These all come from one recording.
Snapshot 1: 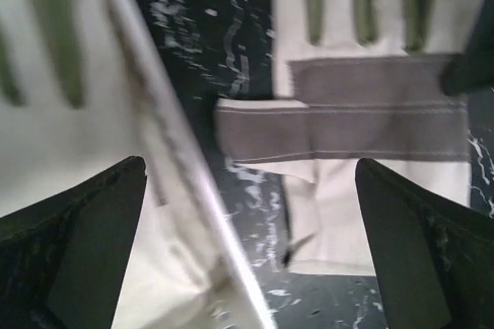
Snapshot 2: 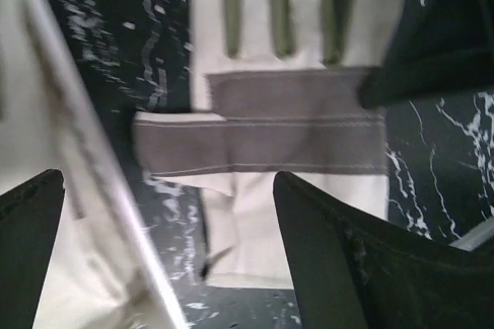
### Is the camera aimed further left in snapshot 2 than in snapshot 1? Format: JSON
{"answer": "no"}

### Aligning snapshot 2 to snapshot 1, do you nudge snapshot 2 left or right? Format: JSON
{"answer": "right"}

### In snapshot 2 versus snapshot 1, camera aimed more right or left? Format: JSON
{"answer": "right"}

